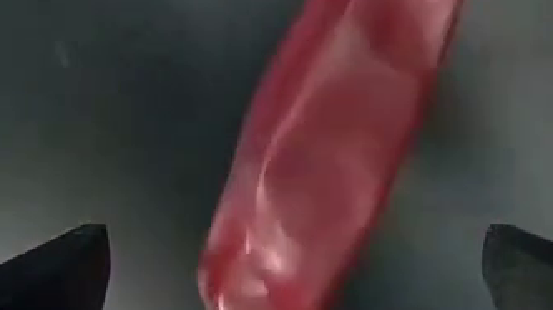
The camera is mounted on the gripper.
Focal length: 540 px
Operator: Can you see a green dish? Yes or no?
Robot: No
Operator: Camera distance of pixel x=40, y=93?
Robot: Roughly 15.9 cm
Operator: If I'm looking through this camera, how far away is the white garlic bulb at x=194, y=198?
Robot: I don't see the white garlic bulb anywhere in the frame.
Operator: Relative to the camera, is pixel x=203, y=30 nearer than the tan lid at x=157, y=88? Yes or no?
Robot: There isn't a tan lid in this view.
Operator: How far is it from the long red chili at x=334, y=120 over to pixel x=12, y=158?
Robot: Roughly 10.6 cm
